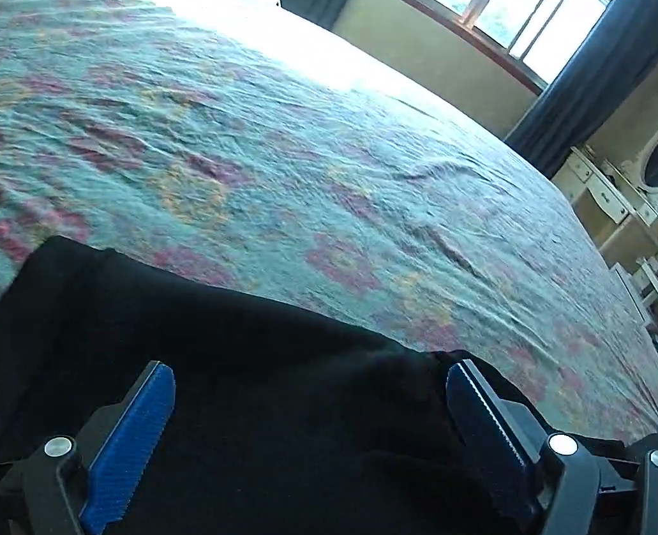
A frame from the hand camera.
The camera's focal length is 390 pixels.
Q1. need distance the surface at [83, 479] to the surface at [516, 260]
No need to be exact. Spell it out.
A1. sixty-eight centimetres

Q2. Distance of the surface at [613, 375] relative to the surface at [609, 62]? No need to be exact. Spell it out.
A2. three hundred two centimetres

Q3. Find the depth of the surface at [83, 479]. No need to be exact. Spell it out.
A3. six centimetres

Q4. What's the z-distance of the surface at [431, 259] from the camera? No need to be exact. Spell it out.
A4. forty-five centimetres

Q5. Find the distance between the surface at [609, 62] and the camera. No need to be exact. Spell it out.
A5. two hundred twenty-two centimetres

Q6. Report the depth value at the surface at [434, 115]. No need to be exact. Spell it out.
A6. one hundred ten centimetres

